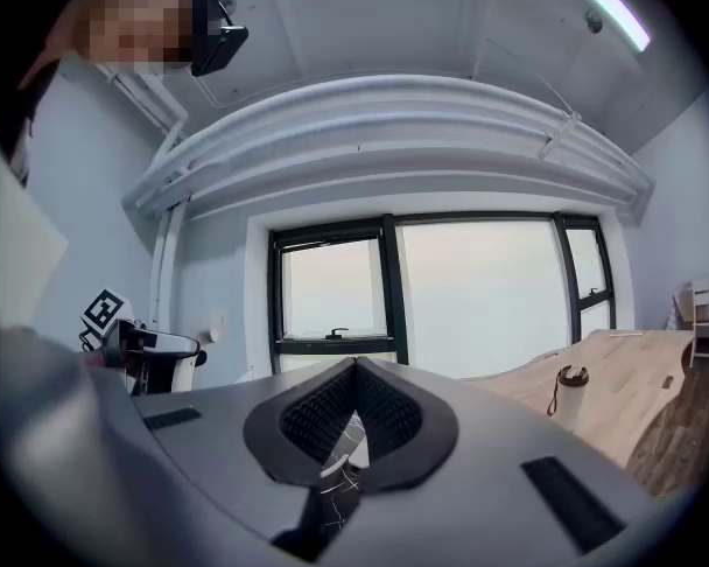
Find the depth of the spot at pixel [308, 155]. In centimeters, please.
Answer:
about 81.6 centimeters
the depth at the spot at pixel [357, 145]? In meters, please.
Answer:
about 0.755 meters
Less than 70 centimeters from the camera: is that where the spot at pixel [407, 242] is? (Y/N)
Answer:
N
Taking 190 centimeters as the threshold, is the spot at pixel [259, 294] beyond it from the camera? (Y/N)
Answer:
N
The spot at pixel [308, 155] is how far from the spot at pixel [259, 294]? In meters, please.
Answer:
about 0.928 meters
